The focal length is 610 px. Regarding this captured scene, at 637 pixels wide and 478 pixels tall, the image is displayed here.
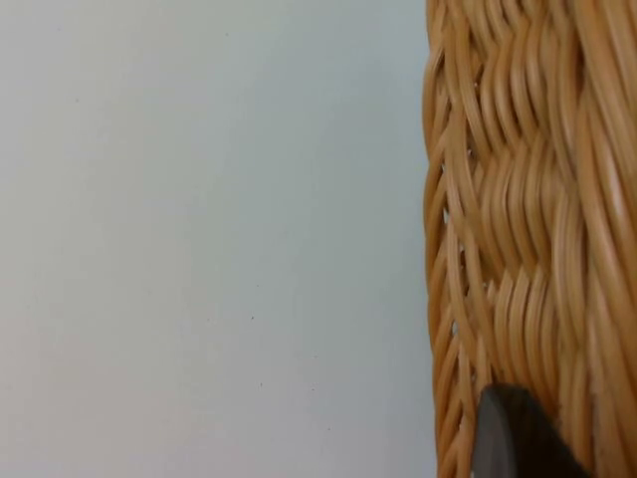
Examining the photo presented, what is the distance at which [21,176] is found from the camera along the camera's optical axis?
25.5 centimetres

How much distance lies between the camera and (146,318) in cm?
27.1

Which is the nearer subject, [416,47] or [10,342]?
[10,342]

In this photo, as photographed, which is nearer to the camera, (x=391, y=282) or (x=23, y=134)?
(x=23, y=134)

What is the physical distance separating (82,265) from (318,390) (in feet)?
0.419

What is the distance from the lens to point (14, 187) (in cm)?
25.3

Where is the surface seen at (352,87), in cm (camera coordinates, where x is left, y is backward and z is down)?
(-1.7, -34.6, -9.2)

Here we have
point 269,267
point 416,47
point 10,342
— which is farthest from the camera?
point 416,47

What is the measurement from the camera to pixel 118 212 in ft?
0.893

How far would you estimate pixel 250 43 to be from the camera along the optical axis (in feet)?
1.043

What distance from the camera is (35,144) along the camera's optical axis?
0.851 ft

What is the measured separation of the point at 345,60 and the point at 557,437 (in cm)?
29.1

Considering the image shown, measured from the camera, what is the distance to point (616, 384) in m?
0.099

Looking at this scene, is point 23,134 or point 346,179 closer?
point 23,134

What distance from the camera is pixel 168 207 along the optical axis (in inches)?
11.16

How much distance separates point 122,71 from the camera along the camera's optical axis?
0.283 m

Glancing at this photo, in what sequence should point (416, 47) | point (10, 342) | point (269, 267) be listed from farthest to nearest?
point (416, 47)
point (269, 267)
point (10, 342)

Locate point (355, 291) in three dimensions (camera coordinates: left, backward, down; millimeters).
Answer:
(-18, -327, 22)

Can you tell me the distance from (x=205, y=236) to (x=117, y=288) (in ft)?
0.153

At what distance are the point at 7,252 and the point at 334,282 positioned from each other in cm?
15.3

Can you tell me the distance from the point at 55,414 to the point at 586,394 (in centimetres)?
21.6

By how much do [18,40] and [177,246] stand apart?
11.0cm

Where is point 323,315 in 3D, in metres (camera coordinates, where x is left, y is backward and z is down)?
(-0.001, -0.315, 0.034)
